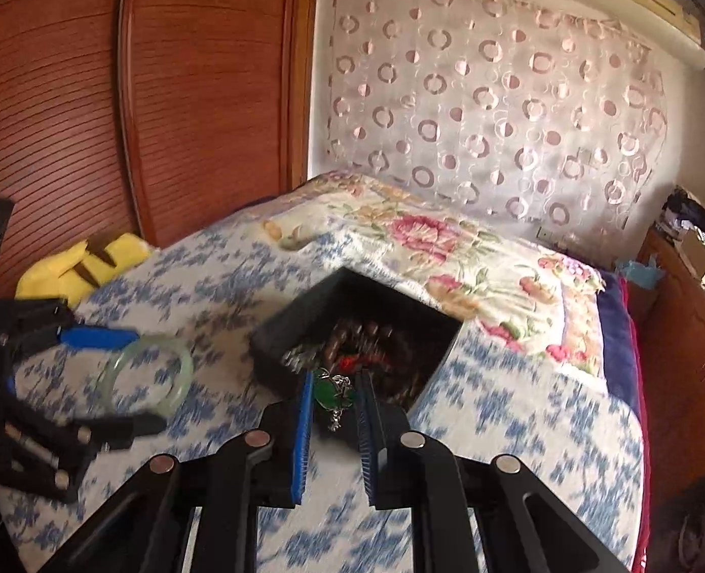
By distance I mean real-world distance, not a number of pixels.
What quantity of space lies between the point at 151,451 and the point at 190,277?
0.235 meters

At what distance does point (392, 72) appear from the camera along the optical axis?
167.8 cm

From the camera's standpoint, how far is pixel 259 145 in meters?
1.131

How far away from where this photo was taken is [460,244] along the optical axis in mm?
1109

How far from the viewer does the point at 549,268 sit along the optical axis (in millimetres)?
1040

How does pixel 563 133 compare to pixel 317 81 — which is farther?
pixel 317 81

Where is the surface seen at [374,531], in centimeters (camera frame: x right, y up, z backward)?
(1.7, -16.3, -16.2)

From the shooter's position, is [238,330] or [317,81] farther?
[317,81]

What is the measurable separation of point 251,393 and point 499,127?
1.966m

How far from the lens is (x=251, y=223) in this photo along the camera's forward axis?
3.004 feet

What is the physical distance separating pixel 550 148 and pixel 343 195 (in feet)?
4.341

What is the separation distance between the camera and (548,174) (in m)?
1.554

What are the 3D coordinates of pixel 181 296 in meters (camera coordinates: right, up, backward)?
(-0.204, -0.010, -0.333)

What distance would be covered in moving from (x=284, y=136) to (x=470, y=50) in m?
1.277

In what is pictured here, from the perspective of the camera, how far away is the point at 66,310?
5.73 inches

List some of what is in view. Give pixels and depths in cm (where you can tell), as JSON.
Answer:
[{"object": "bangle", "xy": [186, 371]}, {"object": "green pendant", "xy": [331, 395], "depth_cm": 11.5}, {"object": "black box", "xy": [276, 361], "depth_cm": 21.0}]

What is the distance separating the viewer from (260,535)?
0.151 meters

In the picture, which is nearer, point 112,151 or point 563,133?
point 112,151
